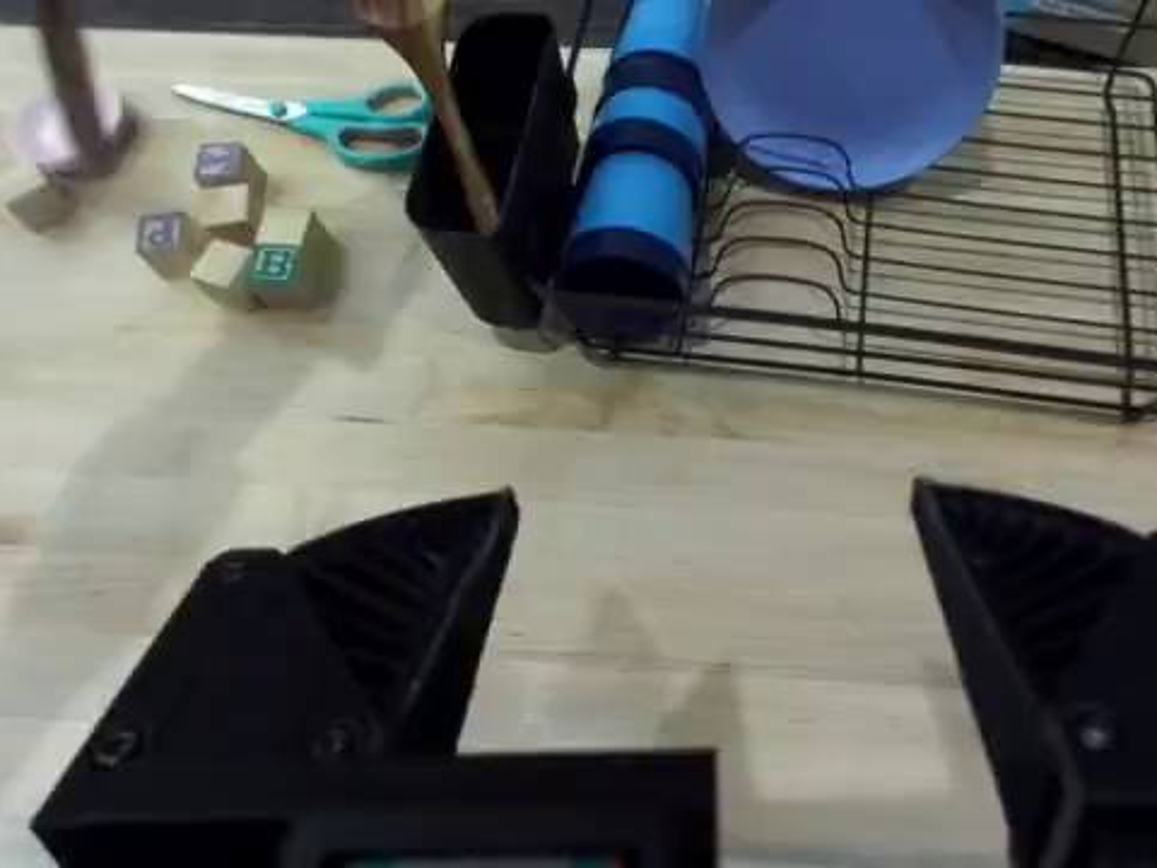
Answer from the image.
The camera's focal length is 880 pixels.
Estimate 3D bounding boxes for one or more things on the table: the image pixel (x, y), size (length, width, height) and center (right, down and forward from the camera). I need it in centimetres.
1. wooden alphabet block: [222, 271]; [3.5, 3.4, 3.1]; [-21.9, -9.9, 60.3] cm
2. wooden alphabet block: [297, 261]; [5.9, 4.0, 3.2]; [-18.0, -11.2, 60.2] cm
3. wooden alphabet block: [169, 242]; [3.8, 3.2, 3.2]; [-25.8, -12.2, 61.9] cm
4. wooden alphabet block: [218, 165]; [3.8, 2.7, 3.2]; [-23.2, -17.4, 63.8] cm

